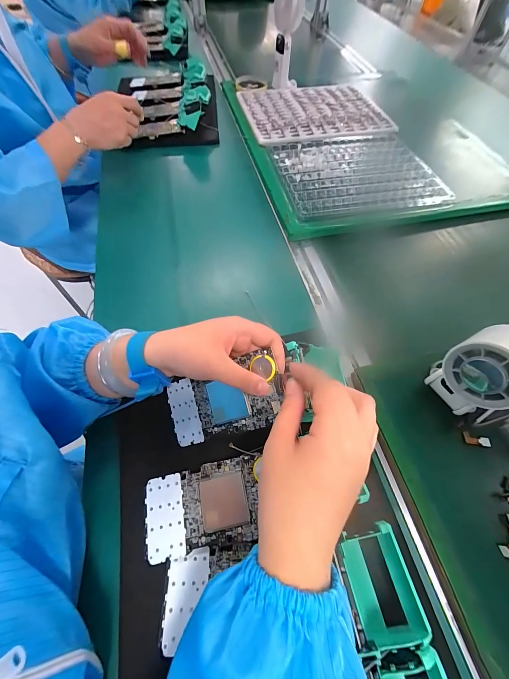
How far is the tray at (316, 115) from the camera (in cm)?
65.6
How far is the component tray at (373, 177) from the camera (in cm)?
52.0
